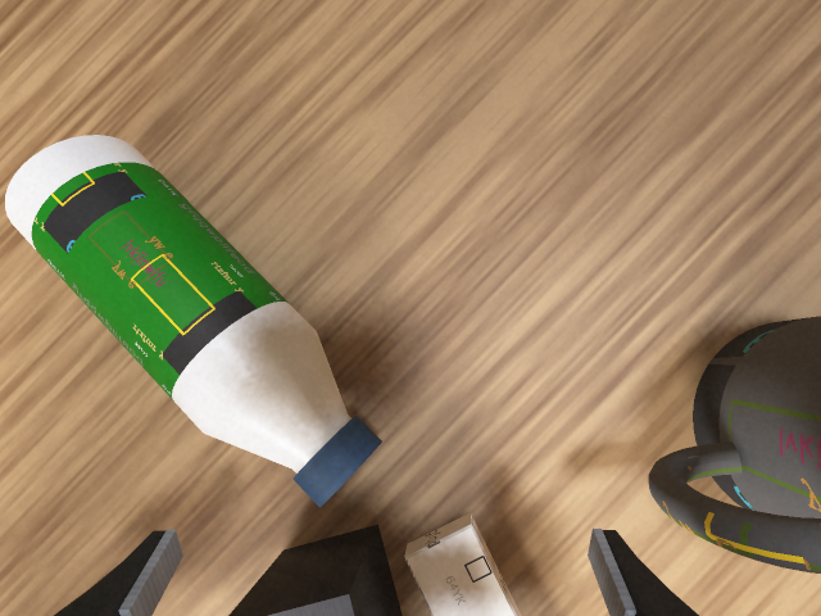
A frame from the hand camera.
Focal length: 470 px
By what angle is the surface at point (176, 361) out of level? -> around 17 deg
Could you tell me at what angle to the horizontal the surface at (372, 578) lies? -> around 90 deg
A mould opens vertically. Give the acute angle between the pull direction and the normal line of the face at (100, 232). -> around 7 deg
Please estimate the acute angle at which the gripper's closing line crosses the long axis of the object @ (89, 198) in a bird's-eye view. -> around 45 deg
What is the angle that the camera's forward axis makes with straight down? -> around 7 deg
